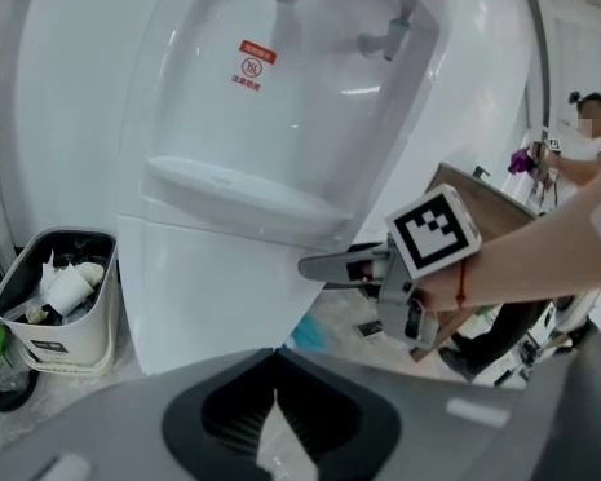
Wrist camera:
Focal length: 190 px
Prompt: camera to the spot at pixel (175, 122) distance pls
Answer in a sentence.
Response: The spot at pixel (175, 122) sits about 13.6 centimetres away.

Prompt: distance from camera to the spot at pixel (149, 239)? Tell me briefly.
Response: Somewhere near 15.9 centimetres.

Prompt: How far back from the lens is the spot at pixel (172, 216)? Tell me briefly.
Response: About 15.8 centimetres.

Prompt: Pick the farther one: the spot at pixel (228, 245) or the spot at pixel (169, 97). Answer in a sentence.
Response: The spot at pixel (228, 245) is more distant.

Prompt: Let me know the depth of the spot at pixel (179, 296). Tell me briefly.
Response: About 21.0 centimetres from the camera.

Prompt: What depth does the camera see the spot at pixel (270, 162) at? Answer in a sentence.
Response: The spot at pixel (270, 162) sits about 20.4 centimetres away.

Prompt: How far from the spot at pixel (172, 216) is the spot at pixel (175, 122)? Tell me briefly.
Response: Roughly 8.7 centimetres in a straight line.

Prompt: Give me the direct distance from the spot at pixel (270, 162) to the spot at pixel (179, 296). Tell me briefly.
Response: 19.9 centimetres

